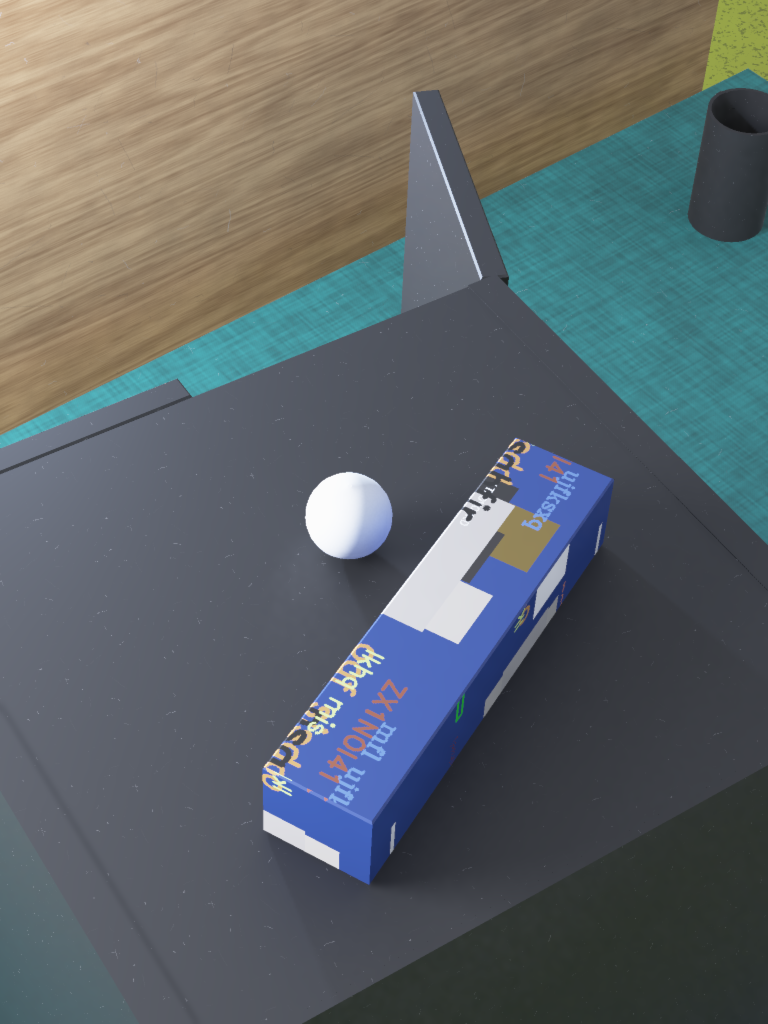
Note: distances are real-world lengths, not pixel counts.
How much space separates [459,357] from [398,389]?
36mm

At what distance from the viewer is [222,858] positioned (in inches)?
27.73

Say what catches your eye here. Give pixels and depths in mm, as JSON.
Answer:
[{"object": "ball", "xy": [349, 516], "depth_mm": 778}, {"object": "box", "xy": [435, 661], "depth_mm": 718}]

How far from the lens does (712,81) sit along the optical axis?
319.9 cm

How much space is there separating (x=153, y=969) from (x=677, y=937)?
0.245 m

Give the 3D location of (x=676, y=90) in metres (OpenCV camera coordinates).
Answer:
(0.293, -0.422, 1.947)

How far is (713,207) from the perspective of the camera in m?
1.690

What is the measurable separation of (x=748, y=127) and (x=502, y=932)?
1139 millimetres

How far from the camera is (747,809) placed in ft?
2.490

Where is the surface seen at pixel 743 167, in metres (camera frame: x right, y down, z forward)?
(0.305, -0.293, 1.651)

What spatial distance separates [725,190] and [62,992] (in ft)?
3.594

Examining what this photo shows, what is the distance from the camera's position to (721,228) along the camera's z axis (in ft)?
5.583

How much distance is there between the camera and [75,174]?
148.8 cm

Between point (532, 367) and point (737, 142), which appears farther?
point (737, 142)

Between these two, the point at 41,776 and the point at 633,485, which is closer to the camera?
the point at 41,776

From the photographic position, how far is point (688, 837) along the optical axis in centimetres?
74.4

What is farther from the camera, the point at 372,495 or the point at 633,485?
the point at 633,485

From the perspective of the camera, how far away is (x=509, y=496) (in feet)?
2.545
